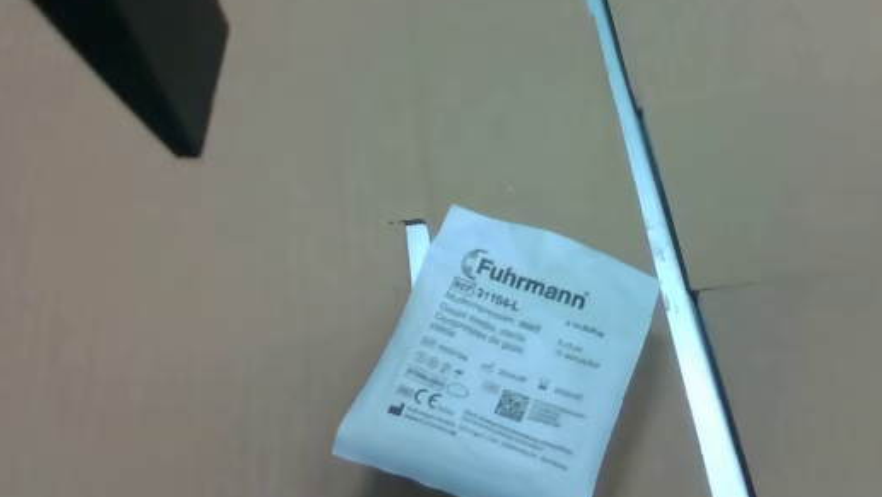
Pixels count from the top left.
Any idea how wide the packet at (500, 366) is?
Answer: About 0.070 metres.
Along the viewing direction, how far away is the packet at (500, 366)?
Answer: It's 0.311 metres away.
